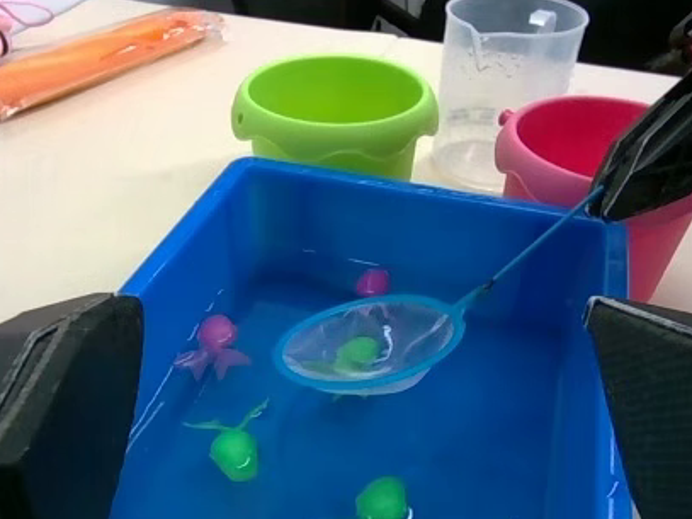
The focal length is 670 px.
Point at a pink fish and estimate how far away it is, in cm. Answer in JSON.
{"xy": [218, 334], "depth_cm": 32.6}
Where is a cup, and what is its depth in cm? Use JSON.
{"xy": [369, 131], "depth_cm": 35.5}
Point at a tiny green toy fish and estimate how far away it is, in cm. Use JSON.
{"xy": [385, 509], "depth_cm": 25.4}
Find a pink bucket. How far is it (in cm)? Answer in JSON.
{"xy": [555, 140], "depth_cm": 39.2}
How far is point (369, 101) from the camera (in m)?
0.42
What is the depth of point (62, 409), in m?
0.07
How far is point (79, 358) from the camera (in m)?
0.07
